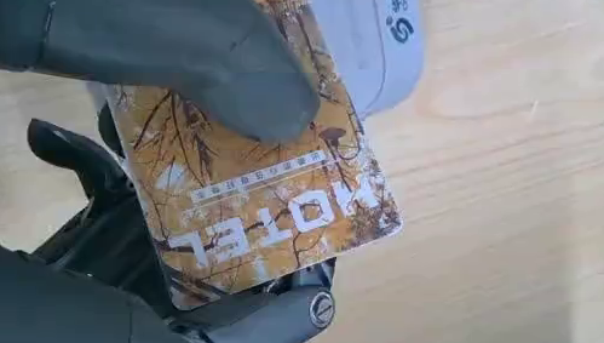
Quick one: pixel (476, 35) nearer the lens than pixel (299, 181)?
No.
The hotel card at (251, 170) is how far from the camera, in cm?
I'd say 12.4 cm.
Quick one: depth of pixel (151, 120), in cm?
About 12.2 cm from the camera.
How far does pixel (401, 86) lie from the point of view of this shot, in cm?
Somewhere near 21.5 cm.
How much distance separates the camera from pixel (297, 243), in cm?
That's 12.5 cm.
